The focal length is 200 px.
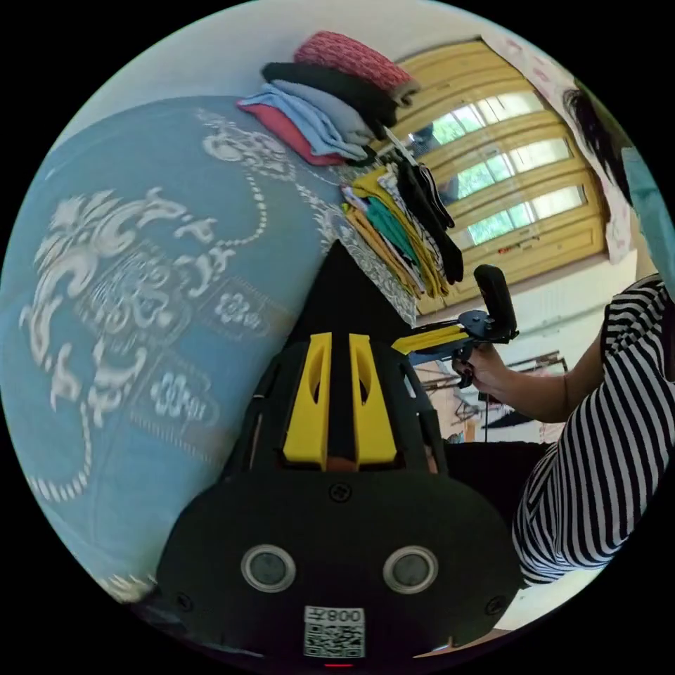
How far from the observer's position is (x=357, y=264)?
1.467 feet

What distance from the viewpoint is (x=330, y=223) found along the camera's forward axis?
426mm

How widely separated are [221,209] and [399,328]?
48.0cm

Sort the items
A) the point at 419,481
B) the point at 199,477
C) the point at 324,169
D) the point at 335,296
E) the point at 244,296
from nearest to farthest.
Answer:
1. the point at 419,481
2. the point at 199,477
3. the point at 244,296
4. the point at 335,296
5. the point at 324,169

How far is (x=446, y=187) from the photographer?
1.078 metres

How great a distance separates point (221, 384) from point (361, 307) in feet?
1.015

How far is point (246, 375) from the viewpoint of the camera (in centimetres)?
21.4

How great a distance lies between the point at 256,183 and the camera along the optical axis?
28.9cm

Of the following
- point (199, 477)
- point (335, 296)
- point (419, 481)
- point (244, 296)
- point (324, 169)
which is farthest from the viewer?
point (324, 169)

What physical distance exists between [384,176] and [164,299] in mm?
572

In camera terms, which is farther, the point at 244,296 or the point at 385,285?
the point at 385,285

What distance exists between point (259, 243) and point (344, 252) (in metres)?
0.208

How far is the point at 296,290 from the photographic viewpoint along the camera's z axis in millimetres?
303

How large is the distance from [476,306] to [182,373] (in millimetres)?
2191

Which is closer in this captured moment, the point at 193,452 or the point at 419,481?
the point at 419,481

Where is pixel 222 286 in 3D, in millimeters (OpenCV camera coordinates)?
(-148, -71, 216)

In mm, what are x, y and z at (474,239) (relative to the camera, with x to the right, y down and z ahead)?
(1138, -890, 1331)

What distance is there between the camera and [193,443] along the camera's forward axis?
0.151 m

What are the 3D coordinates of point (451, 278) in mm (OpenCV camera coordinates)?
(337, -199, 535)

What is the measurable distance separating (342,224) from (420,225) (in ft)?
0.689

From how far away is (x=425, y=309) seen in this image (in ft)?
6.678

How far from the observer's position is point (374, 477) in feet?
0.166
